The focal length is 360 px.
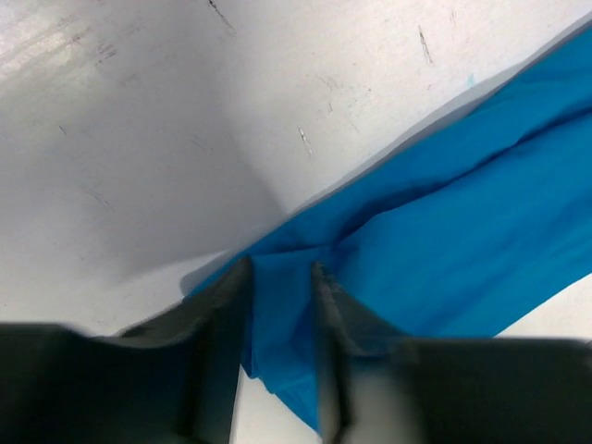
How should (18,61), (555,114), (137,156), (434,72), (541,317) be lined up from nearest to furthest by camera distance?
(18,61)
(137,156)
(434,72)
(555,114)
(541,317)

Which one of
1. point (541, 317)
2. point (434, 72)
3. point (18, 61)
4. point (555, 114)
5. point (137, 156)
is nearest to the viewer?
point (18, 61)

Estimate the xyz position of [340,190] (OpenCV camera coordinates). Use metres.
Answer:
(0.021, -0.016, 0.169)

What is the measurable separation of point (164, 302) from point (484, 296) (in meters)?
0.195

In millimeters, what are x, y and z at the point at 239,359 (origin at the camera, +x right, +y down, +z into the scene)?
(-21, 51, 137)

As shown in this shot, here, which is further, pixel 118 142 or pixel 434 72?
pixel 434 72

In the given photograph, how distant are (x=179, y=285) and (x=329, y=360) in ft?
0.301

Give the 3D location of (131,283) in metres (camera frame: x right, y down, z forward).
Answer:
(-0.068, 0.025, 0.150)

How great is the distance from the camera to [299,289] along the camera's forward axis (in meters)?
0.161

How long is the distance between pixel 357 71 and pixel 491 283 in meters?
0.164

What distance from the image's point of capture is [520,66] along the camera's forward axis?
175 mm

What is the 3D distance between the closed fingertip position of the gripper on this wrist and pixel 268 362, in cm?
4.8

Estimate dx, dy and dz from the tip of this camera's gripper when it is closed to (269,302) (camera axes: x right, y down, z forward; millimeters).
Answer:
(-5, 17, 9)

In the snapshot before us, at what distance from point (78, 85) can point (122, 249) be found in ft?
0.200

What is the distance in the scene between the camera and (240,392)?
0.671 ft

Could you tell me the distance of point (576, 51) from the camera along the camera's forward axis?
0.175 metres

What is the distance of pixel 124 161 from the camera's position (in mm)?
127

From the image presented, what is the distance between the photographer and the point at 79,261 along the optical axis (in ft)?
0.451

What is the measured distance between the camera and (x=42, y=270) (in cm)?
13.4

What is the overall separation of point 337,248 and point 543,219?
15.0cm

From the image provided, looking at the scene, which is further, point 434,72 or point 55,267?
point 434,72

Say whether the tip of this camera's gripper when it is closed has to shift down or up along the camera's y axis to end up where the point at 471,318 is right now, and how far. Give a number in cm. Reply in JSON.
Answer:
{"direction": "down", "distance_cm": 4.9}

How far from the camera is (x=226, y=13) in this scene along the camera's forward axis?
0.389ft

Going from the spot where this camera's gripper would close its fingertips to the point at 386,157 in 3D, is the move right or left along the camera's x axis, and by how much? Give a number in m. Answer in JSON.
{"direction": "right", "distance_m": 0.049}

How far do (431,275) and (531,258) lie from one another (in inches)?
3.06

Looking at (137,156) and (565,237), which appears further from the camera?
(565,237)

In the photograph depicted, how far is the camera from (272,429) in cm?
23.7
